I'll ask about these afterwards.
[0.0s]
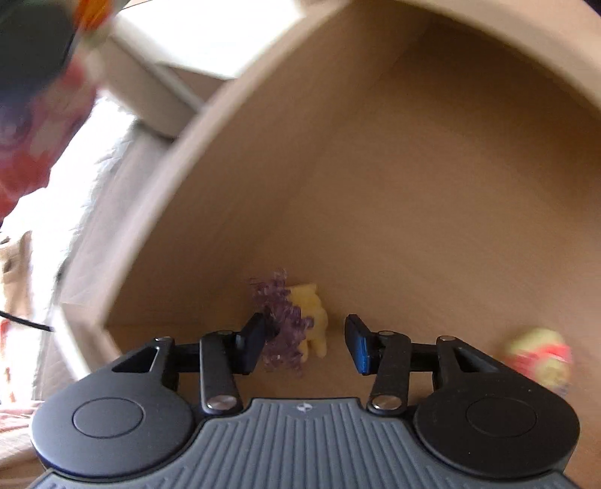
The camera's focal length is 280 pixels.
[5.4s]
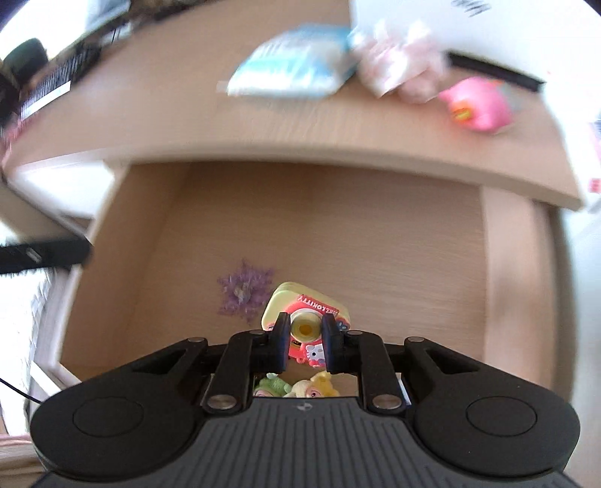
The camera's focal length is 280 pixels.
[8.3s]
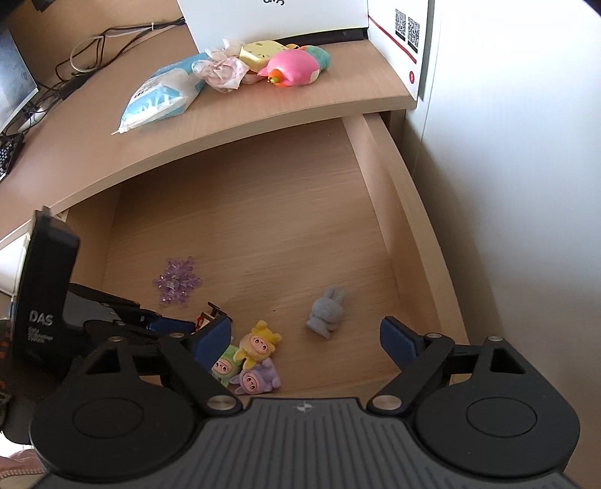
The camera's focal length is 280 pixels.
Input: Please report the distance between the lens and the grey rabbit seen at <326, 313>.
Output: about 25.9 cm
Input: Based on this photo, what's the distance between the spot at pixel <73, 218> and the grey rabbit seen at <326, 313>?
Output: about 34.2 cm
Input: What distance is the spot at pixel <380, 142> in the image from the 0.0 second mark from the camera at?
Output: about 17.3 cm
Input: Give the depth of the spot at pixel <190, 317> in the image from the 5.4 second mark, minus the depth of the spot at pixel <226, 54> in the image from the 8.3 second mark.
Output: 6.2 cm
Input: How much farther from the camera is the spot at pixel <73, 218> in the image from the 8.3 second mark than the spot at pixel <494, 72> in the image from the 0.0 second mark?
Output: 13.3 cm
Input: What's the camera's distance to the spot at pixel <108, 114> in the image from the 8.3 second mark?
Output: about 30.0 cm
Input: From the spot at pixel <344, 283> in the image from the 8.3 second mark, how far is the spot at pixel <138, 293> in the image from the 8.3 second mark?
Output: about 25.0 cm
